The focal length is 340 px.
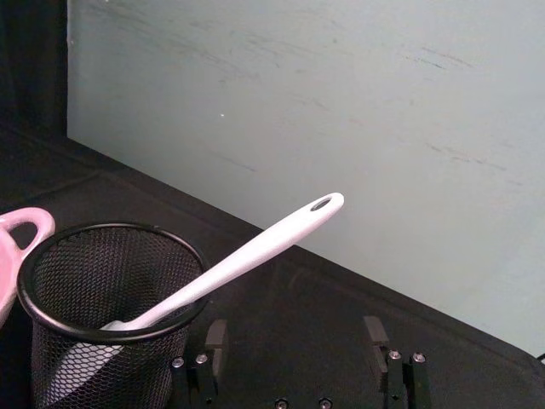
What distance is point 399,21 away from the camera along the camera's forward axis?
0.572 m

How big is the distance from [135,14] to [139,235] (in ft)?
2.275

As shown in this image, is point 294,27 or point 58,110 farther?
point 58,110

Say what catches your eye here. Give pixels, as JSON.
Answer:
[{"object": "mesh cup", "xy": [129, 268]}]

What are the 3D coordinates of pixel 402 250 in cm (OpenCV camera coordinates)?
(28.1, 9.9, 72.0)

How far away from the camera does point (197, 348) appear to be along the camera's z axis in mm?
279

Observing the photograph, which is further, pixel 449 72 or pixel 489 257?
pixel 489 257

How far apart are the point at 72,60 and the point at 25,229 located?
64.2cm

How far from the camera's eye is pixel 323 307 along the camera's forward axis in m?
0.355

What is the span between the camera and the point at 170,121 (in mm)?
776

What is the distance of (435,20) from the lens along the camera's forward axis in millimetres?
556

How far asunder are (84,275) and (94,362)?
0.213 feet

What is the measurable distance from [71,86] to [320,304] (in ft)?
2.708

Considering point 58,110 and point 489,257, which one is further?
point 58,110

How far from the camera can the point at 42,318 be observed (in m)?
0.138

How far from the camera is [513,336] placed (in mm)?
717

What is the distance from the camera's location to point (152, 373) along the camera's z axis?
0.168 meters

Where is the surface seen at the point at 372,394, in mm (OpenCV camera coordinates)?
(87, 163, 286)
